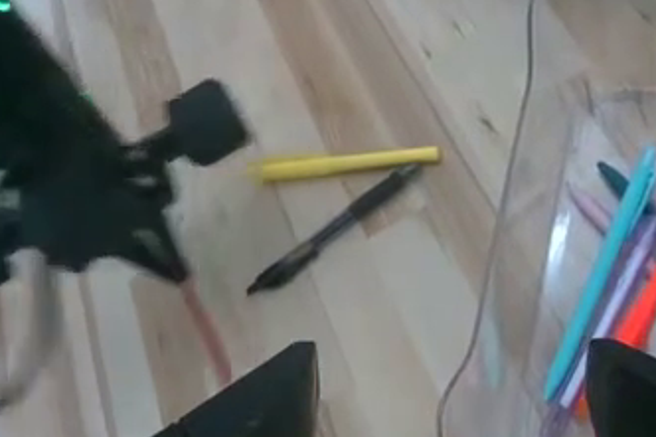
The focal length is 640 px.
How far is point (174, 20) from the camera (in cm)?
55.1
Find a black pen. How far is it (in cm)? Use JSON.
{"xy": [277, 275], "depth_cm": 42.3}
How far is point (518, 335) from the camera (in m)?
0.359
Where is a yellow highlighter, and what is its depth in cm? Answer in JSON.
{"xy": [313, 167], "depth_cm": 44.0}
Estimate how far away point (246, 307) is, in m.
0.428
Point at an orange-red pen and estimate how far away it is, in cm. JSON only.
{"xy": [641, 315], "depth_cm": 32.6}
